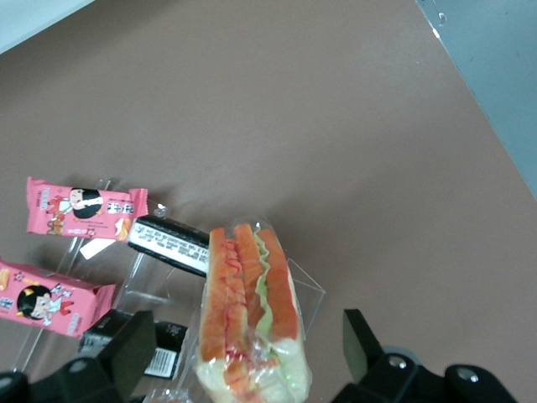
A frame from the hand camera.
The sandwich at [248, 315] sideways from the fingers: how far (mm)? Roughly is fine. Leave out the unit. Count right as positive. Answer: -2
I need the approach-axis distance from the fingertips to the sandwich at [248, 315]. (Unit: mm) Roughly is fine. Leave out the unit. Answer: 5
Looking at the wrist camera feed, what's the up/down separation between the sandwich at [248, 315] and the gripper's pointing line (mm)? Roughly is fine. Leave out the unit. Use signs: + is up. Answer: -4
